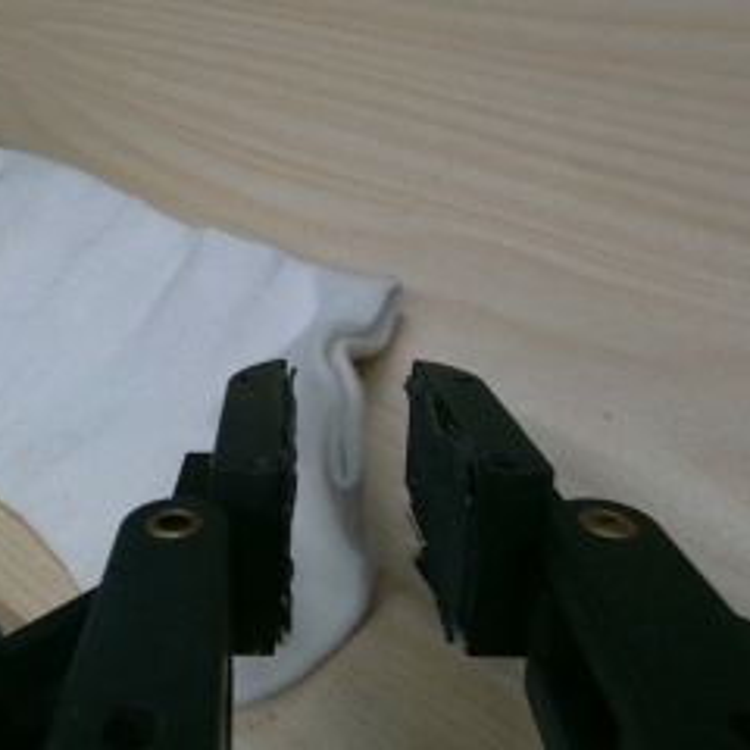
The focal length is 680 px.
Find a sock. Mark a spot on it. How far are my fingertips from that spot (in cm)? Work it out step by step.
Where the fingertips would meet: at (343, 414), depth ≈ 11.2 cm
Sock: at (45, 320), depth ≈ 17.2 cm
Forward = object depth - fingertip depth = 17.2 - 11.2 = 6.0 cm
Right of the fingertips ≈ -7.1 cm
Down from the fingertips ≈ -2.0 cm
Total distance = √(forward² + right² + down²) = √(6.0² + (-7.1)² + (-2.0)²) = 9.5 cm
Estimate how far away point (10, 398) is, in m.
0.164
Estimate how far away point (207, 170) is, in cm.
18.6
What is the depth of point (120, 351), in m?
0.162
